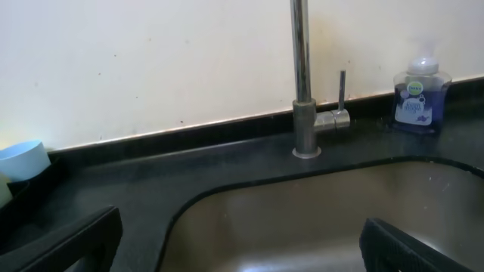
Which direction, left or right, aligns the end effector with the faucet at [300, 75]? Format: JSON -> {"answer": "right"}
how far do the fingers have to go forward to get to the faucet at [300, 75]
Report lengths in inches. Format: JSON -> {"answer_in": 12.6}
